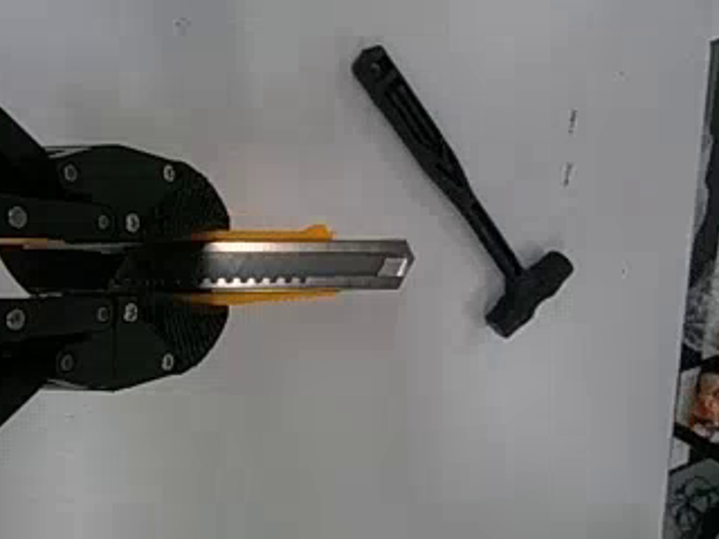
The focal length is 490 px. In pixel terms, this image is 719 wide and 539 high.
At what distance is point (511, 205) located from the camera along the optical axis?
0.33 m

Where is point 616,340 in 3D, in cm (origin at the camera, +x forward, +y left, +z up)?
(40.2, -21.8, -6.0)

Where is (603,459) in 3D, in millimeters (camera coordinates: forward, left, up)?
(432, -222, -173)

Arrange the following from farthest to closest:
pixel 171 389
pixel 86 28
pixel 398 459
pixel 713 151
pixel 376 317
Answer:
pixel 713 151
pixel 398 459
pixel 376 317
pixel 171 389
pixel 86 28

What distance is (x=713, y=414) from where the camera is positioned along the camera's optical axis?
5.364 ft

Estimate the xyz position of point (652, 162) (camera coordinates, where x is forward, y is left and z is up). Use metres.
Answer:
(0.370, -0.230, 0.084)

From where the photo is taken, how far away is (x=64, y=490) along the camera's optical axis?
27.1cm

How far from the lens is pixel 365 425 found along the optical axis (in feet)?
1.09

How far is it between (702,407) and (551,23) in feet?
6.08

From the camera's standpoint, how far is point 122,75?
0.772 feet

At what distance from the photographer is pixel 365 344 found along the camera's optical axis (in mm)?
317

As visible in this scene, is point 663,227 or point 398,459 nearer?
point 398,459

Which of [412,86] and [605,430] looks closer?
[412,86]

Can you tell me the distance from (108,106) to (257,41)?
79 mm

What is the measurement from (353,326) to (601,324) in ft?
0.71

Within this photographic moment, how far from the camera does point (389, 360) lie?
327 millimetres

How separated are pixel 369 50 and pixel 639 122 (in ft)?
0.74

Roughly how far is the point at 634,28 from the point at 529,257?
17.8 centimetres

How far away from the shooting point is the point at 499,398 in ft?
1.22

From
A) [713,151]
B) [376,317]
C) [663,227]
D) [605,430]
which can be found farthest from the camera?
[713,151]

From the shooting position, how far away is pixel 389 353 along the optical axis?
325 mm

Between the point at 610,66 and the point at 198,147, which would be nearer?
the point at 198,147

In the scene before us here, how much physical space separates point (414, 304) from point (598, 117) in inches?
7.48
